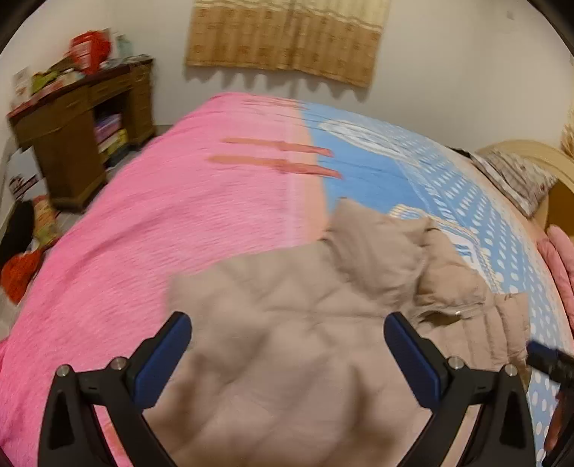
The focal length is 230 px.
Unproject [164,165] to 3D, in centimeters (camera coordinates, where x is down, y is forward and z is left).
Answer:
(-13.2, 38.2, 23.1)

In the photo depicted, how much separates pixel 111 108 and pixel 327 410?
204.6cm

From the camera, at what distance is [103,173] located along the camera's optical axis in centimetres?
114.6

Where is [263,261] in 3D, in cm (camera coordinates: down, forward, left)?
(2.8, 22.5, 2.3)

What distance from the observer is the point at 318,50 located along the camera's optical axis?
4.391 ft

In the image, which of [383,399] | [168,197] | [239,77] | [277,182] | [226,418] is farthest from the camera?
[239,77]

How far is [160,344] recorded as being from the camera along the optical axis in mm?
76

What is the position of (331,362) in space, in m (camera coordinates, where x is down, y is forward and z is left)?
(0.100, 0.157, -0.035)

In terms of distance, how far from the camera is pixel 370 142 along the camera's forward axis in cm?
67.5

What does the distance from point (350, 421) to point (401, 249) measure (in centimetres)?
17.7

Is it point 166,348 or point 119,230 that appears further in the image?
point 119,230

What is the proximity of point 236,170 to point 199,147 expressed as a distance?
0.139m

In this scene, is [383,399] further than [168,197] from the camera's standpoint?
No

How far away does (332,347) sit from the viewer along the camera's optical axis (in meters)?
0.168

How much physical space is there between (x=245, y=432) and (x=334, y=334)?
0.108 meters

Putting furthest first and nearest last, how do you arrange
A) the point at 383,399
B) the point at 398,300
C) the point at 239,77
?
the point at 239,77, the point at 398,300, the point at 383,399

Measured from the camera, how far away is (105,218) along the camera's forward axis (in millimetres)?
261

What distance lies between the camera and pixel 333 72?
1459mm

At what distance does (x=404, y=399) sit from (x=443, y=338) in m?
0.102

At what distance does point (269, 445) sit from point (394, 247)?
217 mm

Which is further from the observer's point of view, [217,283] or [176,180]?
[176,180]

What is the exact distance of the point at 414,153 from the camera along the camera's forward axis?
72.5 cm

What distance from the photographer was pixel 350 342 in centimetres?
17.6
